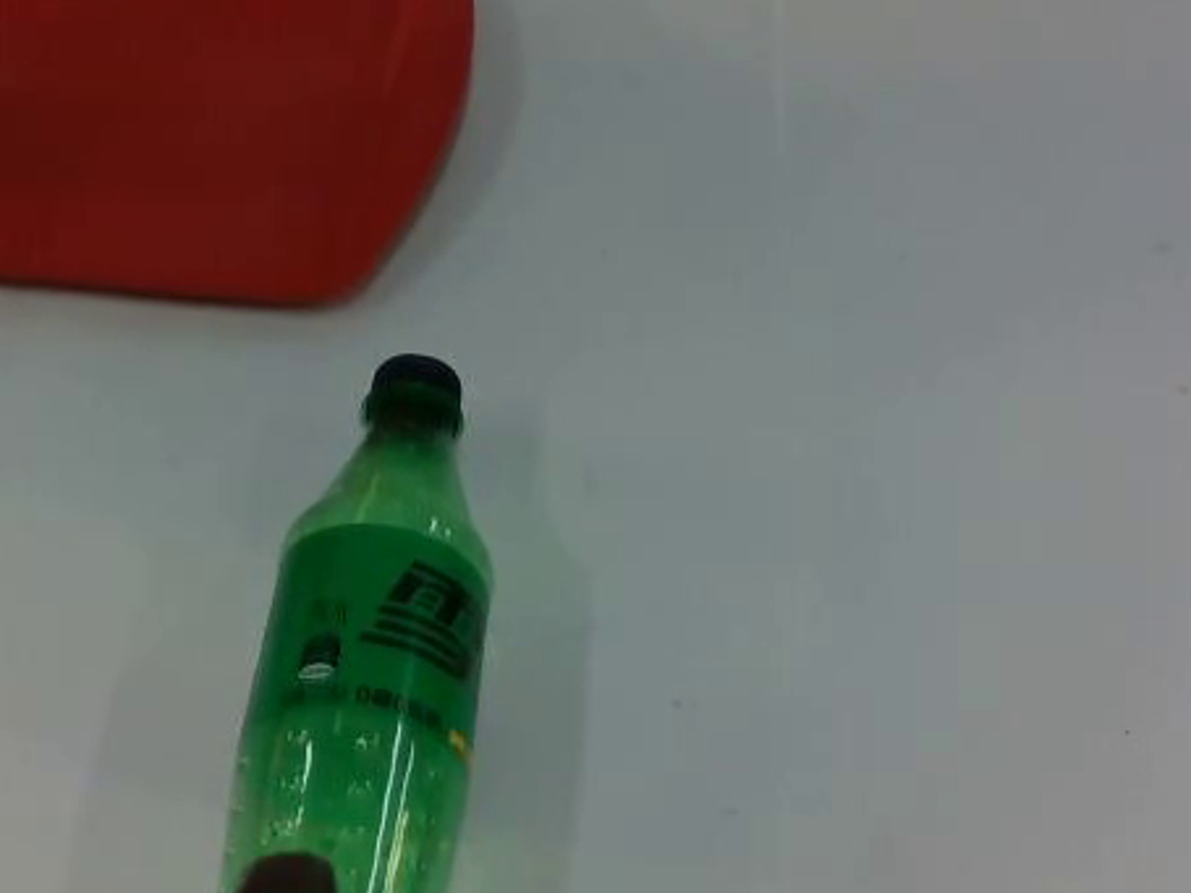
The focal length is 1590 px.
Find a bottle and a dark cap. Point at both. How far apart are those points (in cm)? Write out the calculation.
Bottle: at (365, 700), depth ~ 39.2 cm
Dark cap: at (417, 388), depth ~ 48.3 cm
Difference across the image ~ 8.6 cm
Depth difference = 48.3 - 39.2 = 9.1 cm
Total distance = sqrt(difference across the image**2 + depth difference**2) = sqrt(8.6**2 + 9.1**2) = 12.5 cm
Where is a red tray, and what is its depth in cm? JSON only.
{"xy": [160, 92], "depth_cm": 65.0}
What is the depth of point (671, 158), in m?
0.625
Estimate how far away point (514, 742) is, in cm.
45.3
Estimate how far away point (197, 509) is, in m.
0.510
